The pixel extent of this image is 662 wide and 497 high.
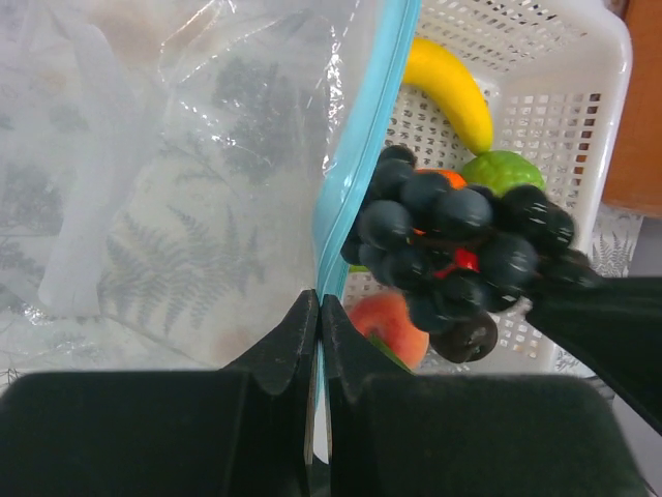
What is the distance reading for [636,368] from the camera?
13.1 cm

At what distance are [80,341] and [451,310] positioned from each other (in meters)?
0.258

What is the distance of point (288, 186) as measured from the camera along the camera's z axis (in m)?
0.327

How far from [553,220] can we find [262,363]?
0.108m

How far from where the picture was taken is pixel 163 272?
296mm

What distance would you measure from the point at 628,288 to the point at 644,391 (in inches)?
1.42

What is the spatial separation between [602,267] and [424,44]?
18.74 inches

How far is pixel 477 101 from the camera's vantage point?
1.130 feet

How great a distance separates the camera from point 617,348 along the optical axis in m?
0.131

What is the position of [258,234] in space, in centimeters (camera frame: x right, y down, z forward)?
(-5.2, -1.4, 32.5)

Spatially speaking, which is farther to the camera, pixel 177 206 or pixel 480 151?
pixel 480 151

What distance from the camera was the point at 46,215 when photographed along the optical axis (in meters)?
0.253

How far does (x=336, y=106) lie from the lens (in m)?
0.331

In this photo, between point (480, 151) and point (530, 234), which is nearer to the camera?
point (530, 234)

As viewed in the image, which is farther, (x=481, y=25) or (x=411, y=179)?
(x=481, y=25)

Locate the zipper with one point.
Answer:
(364,129)

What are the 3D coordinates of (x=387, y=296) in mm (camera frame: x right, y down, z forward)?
(54, 37, 343)

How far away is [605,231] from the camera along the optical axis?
0.576 m
